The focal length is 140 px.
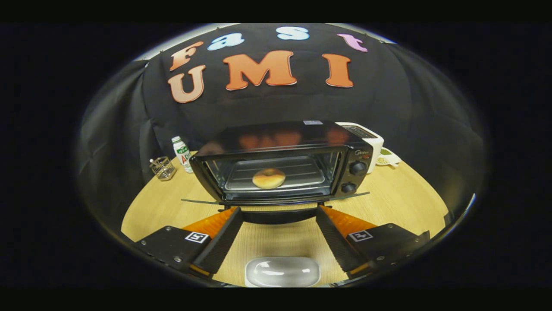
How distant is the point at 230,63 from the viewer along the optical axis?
1.781 feet

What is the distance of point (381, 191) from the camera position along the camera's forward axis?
1.195 feet

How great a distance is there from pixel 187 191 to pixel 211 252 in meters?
0.472

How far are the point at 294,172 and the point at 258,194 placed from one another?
12.1 cm

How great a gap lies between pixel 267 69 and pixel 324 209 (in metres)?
0.762

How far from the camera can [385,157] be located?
55.9 centimetres

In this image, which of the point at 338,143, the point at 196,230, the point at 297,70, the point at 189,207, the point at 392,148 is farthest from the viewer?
the point at 392,148

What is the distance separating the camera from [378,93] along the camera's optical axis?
2.000 feet

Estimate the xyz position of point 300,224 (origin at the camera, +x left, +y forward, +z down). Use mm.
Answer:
(-49, 298, 169)

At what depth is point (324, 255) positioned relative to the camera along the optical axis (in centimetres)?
21.5

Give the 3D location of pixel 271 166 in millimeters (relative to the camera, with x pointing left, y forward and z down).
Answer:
(25, 425, 19)

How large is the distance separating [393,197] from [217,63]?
3.485 ft

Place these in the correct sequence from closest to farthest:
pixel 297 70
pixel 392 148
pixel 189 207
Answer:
1. pixel 189 207
2. pixel 297 70
3. pixel 392 148

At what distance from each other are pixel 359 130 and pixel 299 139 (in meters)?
0.336

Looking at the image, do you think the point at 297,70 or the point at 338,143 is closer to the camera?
the point at 338,143

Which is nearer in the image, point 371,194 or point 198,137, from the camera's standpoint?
point 371,194

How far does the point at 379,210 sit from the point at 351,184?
5.77 inches

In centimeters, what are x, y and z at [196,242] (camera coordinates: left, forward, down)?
(5.4, 6.5, 6.1)

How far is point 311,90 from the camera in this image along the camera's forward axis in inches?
25.93

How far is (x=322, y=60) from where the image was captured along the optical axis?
52.8 centimetres

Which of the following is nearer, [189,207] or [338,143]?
[338,143]

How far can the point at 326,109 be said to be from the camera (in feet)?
2.380

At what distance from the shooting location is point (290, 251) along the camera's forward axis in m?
0.233
